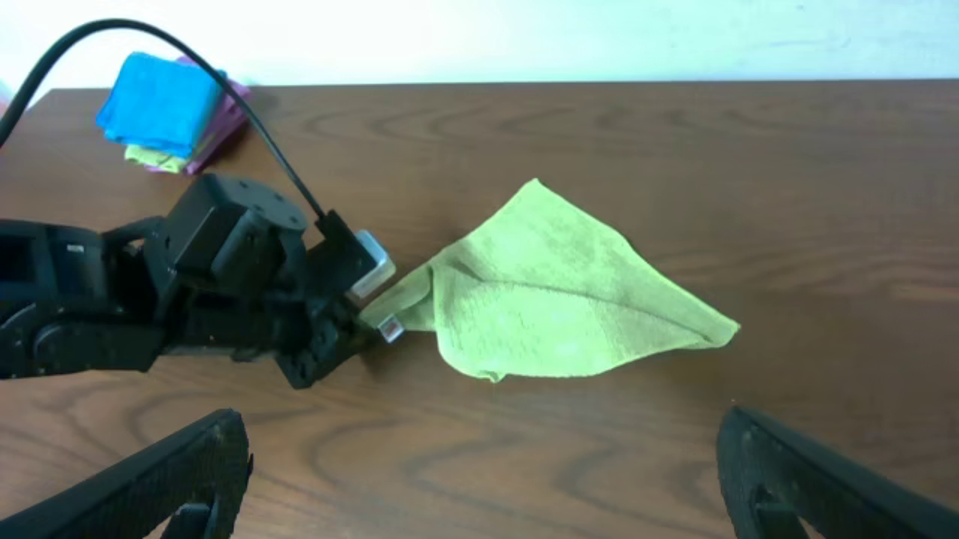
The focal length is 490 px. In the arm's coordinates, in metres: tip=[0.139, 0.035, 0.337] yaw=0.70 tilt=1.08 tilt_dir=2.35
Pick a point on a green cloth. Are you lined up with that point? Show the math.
Green cloth: at (562, 292)
Spot straight below the gripper: below the image
Offset right in the image ≈ 0.038 m
Offset up in the image ≈ 0.245 m
Image right, in the arm's axes = (cos(yaw), sin(yaw)) = (cos(0.70), sin(0.70)) = (0.765, 0.644)
Image up, in the arm's axes = (-sin(yaw), cos(yaw)) = (-0.644, 0.765)
Move = offset right × image right + offset up × image up = 0.038 × (0.765, 0.644) + 0.245 × (-0.644, 0.765) = (-0.129, 0.212) m
Target = tip + move = (0.139, 0.035) + (-0.129, 0.212) = (0.010, 0.247) m
Distance to move = √((-0.129)² + 0.212²) = 0.248 m
Lined up (within 0.02 m)? 0.248 ≥ 0.02, so no
